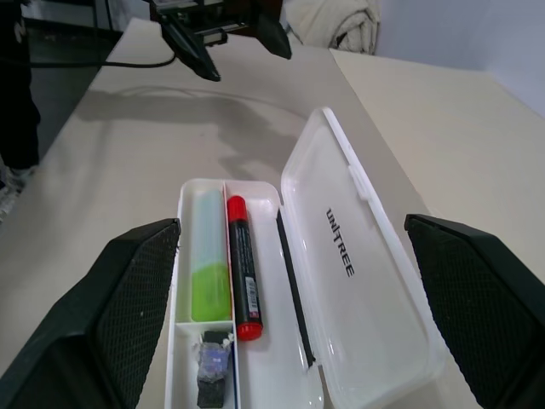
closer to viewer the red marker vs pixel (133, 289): Pixel (133, 289)
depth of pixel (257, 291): 22 cm
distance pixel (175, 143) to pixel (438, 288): 31 cm
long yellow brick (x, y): No long yellow brick in view
